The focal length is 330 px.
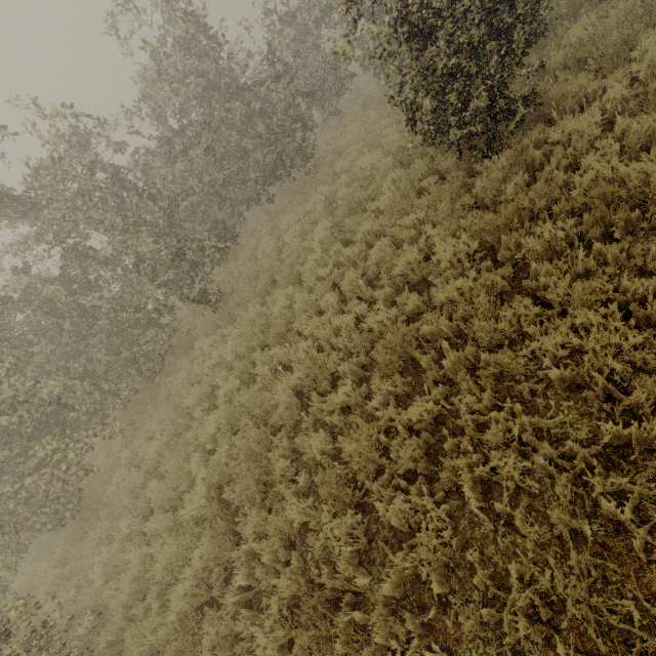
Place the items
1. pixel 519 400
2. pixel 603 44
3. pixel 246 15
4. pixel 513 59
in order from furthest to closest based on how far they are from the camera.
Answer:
pixel 246 15 > pixel 603 44 > pixel 513 59 > pixel 519 400

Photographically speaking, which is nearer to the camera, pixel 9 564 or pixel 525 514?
pixel 525 514

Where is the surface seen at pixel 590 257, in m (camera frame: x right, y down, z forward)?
(3.42, -0.91, 4.27)

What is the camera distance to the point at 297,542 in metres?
4.56

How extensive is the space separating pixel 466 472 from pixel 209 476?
5008 mm

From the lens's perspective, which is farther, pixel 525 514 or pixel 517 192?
pixel 517 192

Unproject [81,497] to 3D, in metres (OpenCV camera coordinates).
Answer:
(-6.83, 4.70, 9.09)

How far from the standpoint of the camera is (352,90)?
48.8 ft

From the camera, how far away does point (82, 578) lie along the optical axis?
711 cm

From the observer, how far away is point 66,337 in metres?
8.54

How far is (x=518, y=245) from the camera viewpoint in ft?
16.5

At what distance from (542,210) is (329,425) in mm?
4833

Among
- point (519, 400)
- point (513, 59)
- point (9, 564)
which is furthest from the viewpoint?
point (9, 564)

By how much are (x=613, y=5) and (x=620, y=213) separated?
6067mm

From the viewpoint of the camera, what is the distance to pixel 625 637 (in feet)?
8.36

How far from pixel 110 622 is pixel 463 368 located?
7.28 m

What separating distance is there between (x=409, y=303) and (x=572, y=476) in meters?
3.22

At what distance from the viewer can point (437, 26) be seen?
16.8 feet

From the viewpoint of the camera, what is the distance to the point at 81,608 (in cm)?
634

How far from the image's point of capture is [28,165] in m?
7.24

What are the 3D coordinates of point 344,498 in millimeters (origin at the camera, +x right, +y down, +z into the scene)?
(227, 2295, 4410)

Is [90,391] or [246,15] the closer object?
[90,391]

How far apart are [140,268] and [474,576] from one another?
968 centimetres
